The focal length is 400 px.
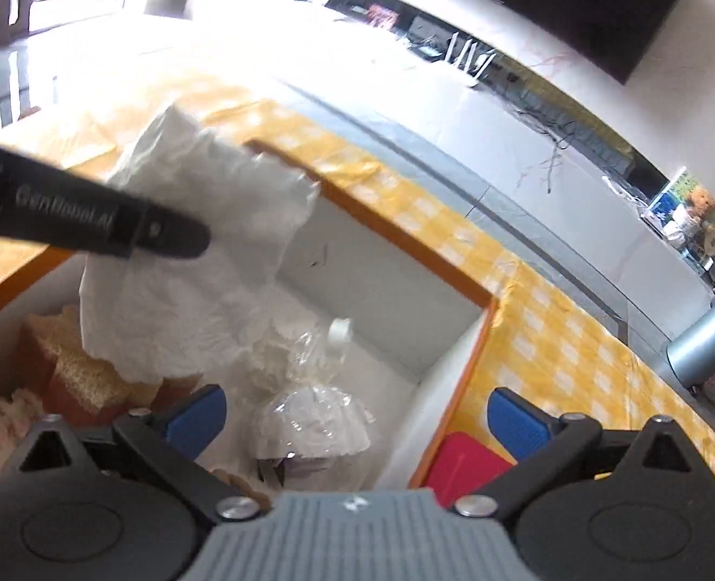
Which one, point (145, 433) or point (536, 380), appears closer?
point (145, 433)

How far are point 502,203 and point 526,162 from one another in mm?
188

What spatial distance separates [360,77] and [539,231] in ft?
3.17

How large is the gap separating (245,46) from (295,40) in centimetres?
30.1

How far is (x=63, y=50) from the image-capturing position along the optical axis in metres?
1.26

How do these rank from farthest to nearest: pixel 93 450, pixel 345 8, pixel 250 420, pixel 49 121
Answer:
1. pixel 345 8
2. pixel 49 121
3. pixel 250 420
4. pixel 93 450

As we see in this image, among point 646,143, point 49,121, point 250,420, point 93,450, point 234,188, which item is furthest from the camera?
point 646,143

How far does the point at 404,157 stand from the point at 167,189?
1.37 meters

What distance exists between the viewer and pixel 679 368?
1229 mm

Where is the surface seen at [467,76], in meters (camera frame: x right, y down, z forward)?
(0.445, -0.867, 1.451)

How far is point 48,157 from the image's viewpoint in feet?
1.05

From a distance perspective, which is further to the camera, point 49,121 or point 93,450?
point 49,121

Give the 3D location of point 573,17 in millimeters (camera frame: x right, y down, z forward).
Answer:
(805, -1022, 1111)

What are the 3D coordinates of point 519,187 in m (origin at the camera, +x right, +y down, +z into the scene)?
(0.628, -0.400, 1.468)

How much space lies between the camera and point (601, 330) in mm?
463

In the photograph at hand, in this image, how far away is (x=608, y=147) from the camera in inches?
55.47

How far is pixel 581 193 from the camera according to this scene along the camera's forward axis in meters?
1.34

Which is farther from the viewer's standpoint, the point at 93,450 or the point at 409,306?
the point at 409,306

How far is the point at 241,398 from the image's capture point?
0.843 feet

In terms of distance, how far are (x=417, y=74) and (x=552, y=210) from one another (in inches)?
29.35

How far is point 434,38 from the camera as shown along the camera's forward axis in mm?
1543

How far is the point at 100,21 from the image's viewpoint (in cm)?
154.8

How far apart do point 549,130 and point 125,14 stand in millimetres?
2328
